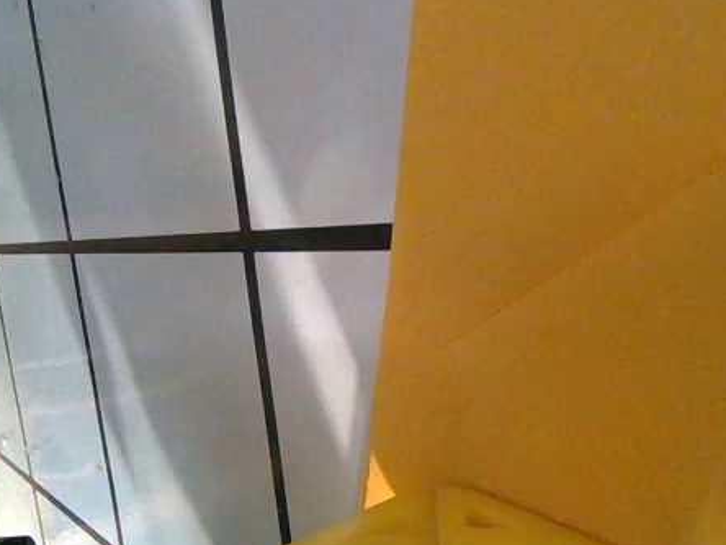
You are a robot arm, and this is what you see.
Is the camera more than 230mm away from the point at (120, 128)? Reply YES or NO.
NO
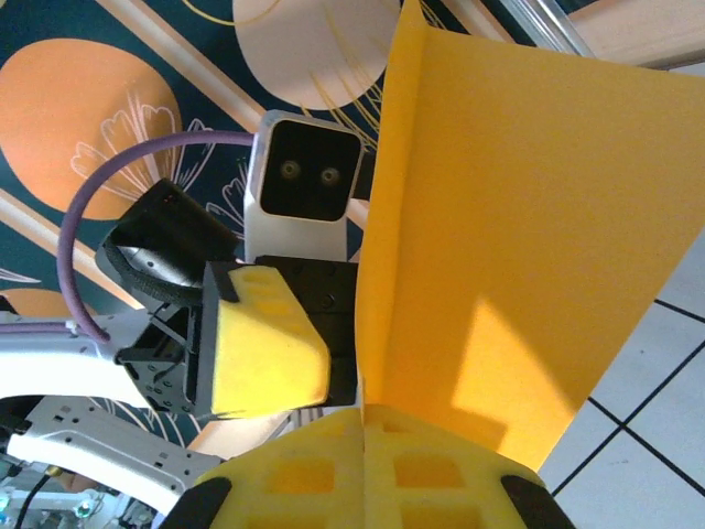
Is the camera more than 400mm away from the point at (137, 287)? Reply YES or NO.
NO
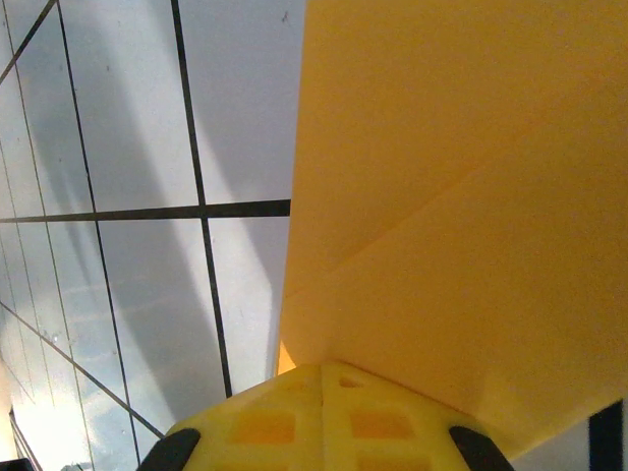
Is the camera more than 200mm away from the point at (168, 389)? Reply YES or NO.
NO
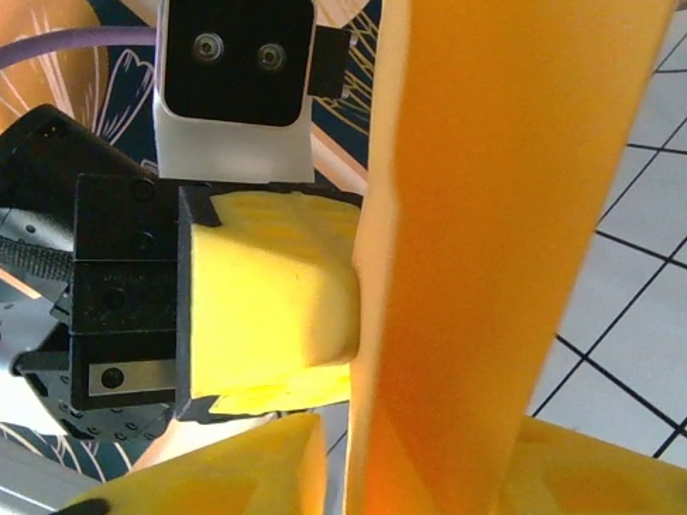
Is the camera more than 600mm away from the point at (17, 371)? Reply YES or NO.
NO
